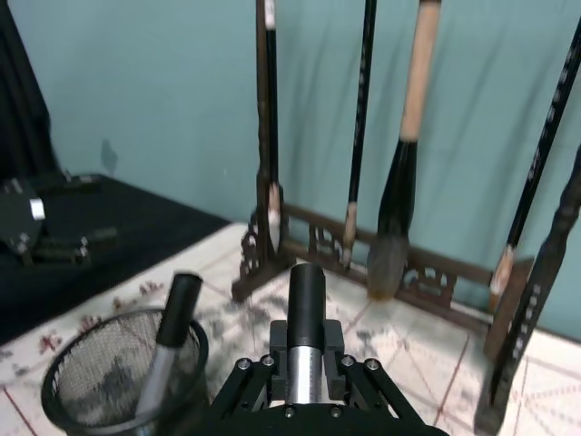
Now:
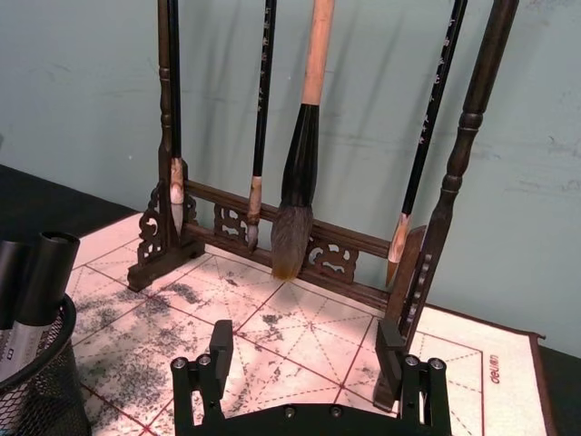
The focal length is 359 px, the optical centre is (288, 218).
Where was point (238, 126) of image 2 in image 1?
[326, 144]
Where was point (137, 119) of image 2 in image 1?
[231, 138]
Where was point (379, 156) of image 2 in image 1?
[475, 172]
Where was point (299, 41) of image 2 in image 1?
[388, 59]
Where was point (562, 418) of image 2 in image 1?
out of view
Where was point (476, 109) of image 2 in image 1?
out of view
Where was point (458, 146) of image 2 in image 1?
[575, 180]
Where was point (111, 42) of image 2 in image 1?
[207, 69]
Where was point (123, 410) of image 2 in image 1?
hidden
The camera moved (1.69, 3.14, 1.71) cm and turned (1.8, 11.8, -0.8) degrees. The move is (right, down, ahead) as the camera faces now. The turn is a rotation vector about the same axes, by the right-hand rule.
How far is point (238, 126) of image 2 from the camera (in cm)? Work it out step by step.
In image 1: (326, 144)
Lens distortion: small
Corrected for the turn = (326, 144) rotated by (-1.8, -11.8, 0.8) degrees = (253, 156)
Disparity in y = 156 - 126 = 30 px
Pixels from centre = 156 - 218 = -62 px
Depth = (focal length * move down - pixels from centre * move ahead) / disparity = (359 * 3.14 - (-62) * 1.71) / 30 = (1127.26 - (-106.02)) / 30 = 1233.28 / 30 = 41.1 cm
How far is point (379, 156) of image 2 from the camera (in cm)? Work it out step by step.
In image 1: (475, 172)
Lens distortion: small
Corrected for the turn = (475, 172) rotated by (-1.8, -11.8, 0.8) degrees = (389, 189)
Disparity in y = 189 - 156 = 33 px
Pixels from centre = 189 - 218 = -29 px
Depth = (focal length * move down - pixels from centre * move ahead) / disparity = (359 * 3.14 - (-29) * 1.71) / 33 = (1127.26 - (-49.59)) / 33 = 1176.85 / 33 = 35.7 cm
